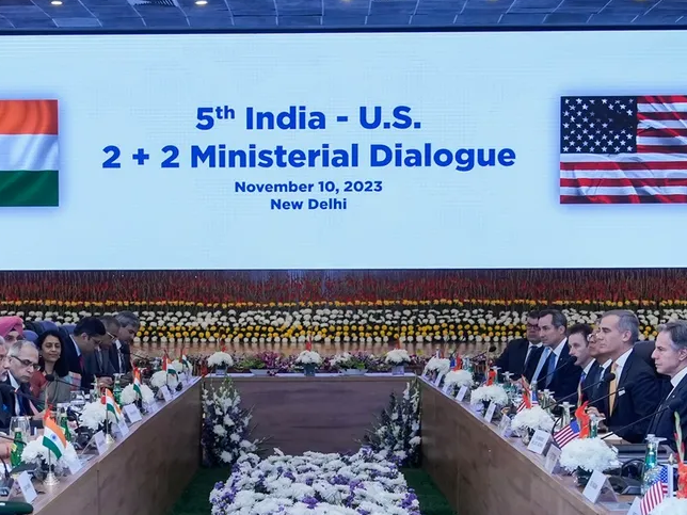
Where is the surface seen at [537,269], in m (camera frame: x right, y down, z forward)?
(1.83, 0.11, 11.80)

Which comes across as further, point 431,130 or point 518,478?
point 431,130

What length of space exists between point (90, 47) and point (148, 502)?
6.60 metres

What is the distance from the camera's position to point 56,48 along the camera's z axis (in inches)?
458

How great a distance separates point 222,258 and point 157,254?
0.62 m

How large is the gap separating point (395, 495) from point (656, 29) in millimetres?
7924

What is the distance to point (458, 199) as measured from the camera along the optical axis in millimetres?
11683

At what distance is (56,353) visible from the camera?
730 cm

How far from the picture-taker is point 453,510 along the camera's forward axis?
7.05 m

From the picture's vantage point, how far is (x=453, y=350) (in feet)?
37.4

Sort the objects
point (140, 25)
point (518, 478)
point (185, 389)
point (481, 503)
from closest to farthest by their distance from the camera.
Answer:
point (518, 478)
point (481, 503)
point (185, 389)
point (140, 25)

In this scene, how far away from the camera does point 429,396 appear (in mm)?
8342

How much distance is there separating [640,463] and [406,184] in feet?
25.2

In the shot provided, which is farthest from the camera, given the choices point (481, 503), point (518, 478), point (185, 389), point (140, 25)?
point (140, 25)

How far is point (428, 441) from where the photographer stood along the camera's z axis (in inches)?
329

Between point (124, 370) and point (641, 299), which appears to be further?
point (641, 299)

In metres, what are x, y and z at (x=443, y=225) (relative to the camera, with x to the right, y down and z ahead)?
(0.94, -0.30, 11.69)

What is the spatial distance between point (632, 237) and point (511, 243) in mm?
1145

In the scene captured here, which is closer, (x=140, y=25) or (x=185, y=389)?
(x=185, y=389)

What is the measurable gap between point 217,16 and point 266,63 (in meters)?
0.78

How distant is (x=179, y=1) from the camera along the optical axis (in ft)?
34.2

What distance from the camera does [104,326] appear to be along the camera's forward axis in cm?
804

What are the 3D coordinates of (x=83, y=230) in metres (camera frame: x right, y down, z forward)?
(-2.47, -0.25, 11.65)
